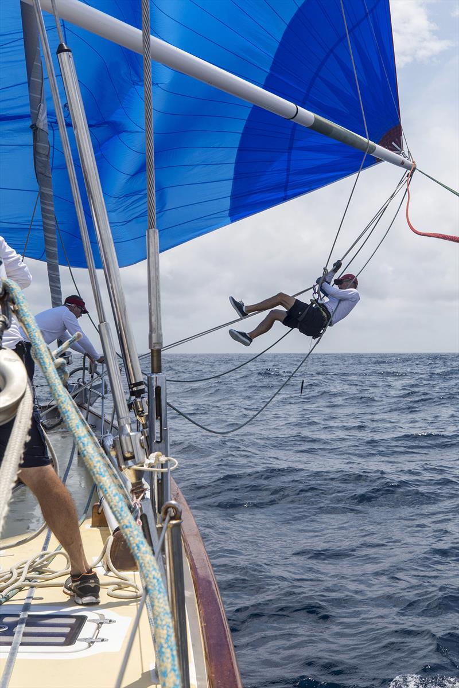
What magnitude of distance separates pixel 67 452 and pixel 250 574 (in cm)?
208

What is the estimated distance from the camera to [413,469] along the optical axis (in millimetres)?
9227

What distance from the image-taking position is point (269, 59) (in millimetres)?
5004

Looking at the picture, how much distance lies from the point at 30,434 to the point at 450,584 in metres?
4.42

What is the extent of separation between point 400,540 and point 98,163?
17.6 feet

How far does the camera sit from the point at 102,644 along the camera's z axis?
2068 mm

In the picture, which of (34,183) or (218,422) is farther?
(218,422)

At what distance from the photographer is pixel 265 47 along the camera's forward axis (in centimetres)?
495

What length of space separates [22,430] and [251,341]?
175 inches

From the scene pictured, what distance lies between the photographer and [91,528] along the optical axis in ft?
11.0

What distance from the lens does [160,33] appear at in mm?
4930

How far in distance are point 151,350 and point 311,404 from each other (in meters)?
17.9

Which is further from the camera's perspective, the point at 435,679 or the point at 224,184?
the point at 224,184

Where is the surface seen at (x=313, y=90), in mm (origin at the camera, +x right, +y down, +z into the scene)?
(802, -2424, 5254)

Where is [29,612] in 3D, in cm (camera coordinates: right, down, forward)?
(-84, 113, 230)

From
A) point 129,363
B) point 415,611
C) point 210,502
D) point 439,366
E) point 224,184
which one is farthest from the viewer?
point 439,366

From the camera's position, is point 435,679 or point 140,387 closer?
point 140,387

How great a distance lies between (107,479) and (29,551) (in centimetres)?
235

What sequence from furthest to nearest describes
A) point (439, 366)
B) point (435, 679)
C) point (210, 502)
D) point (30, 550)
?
1. point (439, 366)
2. point (210, 502)
3. point (435, 679)
4. point (30, 550)

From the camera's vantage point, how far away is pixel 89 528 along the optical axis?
3344 millimetres

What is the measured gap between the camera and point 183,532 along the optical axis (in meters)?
2.97

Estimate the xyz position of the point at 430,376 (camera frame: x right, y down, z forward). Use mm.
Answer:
(12365, 1999, 33938)

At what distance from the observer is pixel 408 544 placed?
5984mm
